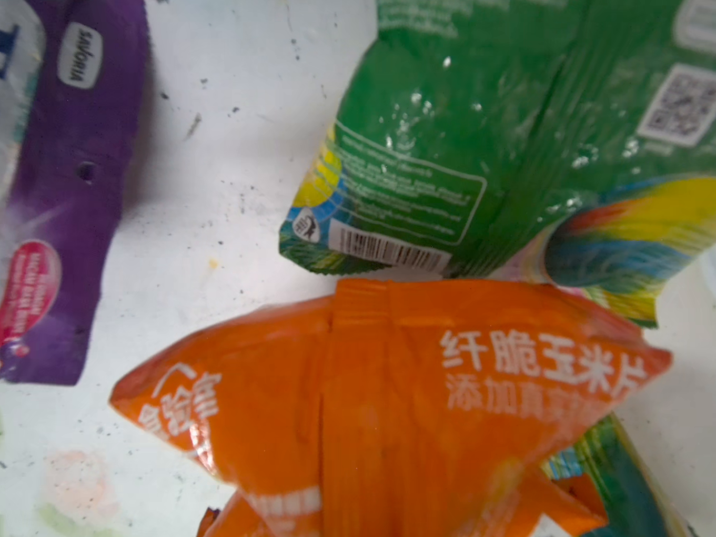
Input: I want to know how far the surface at (460,8) is from the surface at (205,271). Tell me briefly.
Output: About 12.8 cm apart.
Input: whether the surface at (460,8) is farther from the viewer than the surface at (205,271)
Output: no
Input: The surface at (673,536) — depth? Answer in a sentence.
Output: I'd estimate 10.4 cm.
Input: which one closer to camera, the surface at (161,39) or the surface at (644,186)? Answer in a sentence.
Output: That would be the surface at (644,186).
Input: How much distance separates the camera from the surface at (241,210)? Tell me briefly.
Output: Around 14.3 cm.
